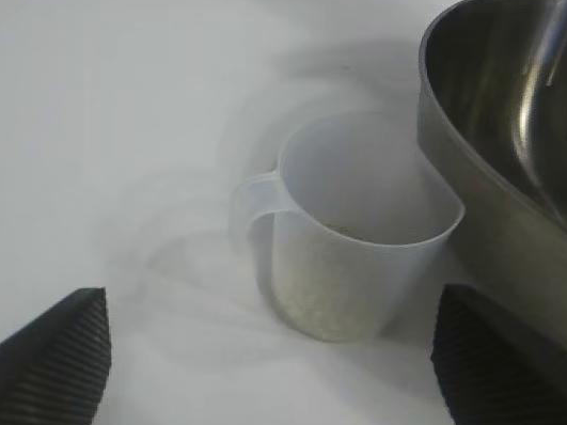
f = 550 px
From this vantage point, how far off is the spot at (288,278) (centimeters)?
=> 21.9 cm
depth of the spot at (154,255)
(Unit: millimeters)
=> 259 mm
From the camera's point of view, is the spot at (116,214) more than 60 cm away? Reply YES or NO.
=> NO
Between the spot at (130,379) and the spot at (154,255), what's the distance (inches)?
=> 2.4 in
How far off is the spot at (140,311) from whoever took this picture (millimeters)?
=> 238 mm
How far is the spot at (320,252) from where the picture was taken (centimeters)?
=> 18.9 cm
